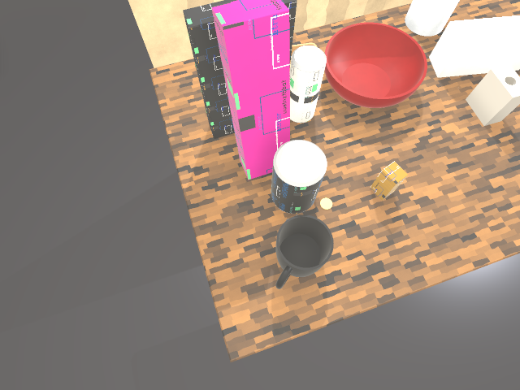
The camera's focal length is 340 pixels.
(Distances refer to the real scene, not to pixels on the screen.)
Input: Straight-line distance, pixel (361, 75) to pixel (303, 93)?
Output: Approximately 18 centimeters
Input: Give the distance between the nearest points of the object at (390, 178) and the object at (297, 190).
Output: Approximately 9 centimeters
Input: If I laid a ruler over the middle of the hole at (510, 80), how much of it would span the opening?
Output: Approximately 2 centimeters
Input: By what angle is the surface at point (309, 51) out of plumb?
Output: Approximately 90°
